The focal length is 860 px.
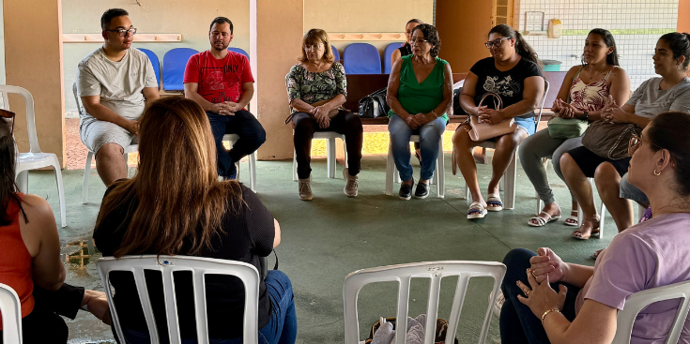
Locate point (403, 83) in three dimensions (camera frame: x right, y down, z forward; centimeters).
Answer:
(40, -61, 598)

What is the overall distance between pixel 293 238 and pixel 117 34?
1699mm

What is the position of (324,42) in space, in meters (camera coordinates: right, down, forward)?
(-0.15, -0.92, 6.10)

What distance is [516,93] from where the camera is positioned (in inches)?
218

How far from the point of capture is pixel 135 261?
197cm

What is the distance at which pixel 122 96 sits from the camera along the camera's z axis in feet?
17.7

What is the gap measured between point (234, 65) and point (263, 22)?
1.35 meters

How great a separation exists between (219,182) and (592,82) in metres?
3.39

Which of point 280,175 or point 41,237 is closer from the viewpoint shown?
point 41,237

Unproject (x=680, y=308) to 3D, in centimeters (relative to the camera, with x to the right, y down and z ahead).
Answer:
(75, 31, 192)

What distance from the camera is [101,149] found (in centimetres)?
509

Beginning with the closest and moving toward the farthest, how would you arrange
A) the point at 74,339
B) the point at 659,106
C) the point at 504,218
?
the point at 74,339 → the point at 659,106 → the point at 504,218

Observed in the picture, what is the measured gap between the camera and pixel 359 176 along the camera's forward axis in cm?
666

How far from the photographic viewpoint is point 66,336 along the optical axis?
225 centimetres

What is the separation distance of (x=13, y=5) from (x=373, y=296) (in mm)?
4134

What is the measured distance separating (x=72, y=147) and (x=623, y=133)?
16.8ft

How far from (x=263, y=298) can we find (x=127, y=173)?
369 centimetres

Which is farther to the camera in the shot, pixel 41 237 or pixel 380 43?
pixel 380 43

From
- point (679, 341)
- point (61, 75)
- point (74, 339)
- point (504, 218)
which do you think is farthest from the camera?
point (61, 75)

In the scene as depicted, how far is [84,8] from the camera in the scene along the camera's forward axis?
32.7ft

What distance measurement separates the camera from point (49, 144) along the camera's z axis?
6692mm

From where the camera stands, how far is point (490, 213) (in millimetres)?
5570

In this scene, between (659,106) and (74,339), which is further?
(659,106)
